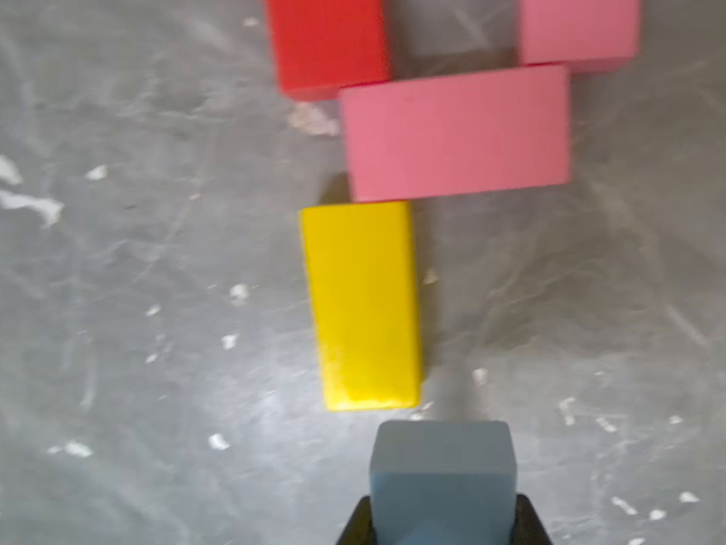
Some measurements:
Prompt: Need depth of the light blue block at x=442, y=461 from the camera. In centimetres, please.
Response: 7.6 centimetres

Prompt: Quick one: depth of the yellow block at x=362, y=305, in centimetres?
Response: 12.5 centimetres

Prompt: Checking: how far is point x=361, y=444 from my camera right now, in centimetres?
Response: 15.1 centimetres

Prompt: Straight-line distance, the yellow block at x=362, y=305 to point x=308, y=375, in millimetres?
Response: 40 millimetres

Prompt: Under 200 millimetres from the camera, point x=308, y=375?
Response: yes

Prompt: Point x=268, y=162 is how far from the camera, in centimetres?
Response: 13.7 centimetres

